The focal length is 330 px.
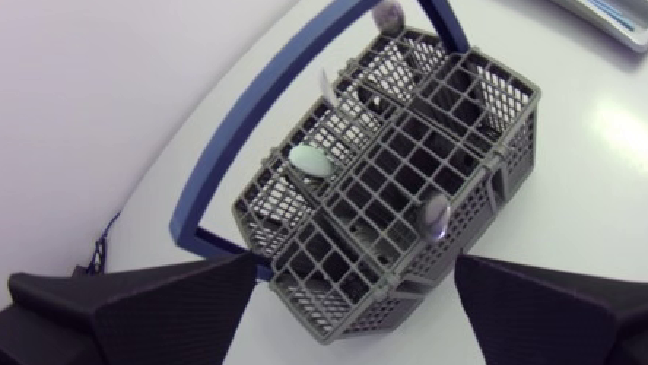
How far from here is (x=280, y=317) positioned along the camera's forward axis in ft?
1.166

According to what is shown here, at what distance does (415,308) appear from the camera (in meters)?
0.277

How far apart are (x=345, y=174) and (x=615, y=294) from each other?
19.1cm

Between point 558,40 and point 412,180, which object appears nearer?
point 412,180

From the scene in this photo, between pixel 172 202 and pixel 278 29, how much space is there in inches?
14.74

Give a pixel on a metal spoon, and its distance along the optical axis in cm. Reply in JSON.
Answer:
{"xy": [435, 216], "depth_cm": 16.2}

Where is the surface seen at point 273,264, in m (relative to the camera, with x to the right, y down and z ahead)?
(-0.037, 0.059, 0.231)

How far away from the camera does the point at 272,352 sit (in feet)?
1.132

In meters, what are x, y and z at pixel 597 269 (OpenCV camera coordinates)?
(0.226, 0.075, 0.200)

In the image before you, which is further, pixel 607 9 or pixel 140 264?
pixel 140 264

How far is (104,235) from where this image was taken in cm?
70.6

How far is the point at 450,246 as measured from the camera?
0.739 feet

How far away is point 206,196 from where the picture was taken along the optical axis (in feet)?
0.526

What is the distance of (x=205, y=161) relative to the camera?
15.9cm

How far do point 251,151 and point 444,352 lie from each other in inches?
14.61

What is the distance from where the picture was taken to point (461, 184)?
18.1cm

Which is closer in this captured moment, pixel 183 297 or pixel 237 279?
pixel 183 297

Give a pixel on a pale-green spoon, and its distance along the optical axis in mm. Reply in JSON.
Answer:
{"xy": [311, 159], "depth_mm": 222}

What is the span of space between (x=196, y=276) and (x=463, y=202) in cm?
15.3
